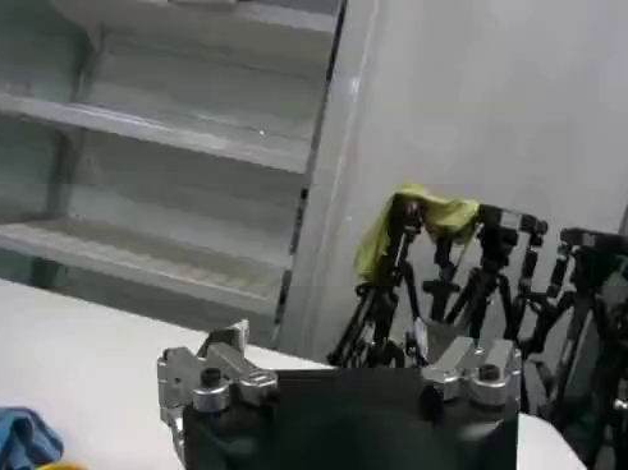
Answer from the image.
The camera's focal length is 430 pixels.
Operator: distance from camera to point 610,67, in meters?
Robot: 1.44m.
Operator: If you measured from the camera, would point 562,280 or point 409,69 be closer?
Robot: Point 562,280.
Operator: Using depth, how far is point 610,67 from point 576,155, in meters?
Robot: 0.32m.
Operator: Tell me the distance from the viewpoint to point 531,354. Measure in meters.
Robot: 1.31m.
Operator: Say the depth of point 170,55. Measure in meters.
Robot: 1.46m.
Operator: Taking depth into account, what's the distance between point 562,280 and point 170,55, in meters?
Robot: 1.47m.
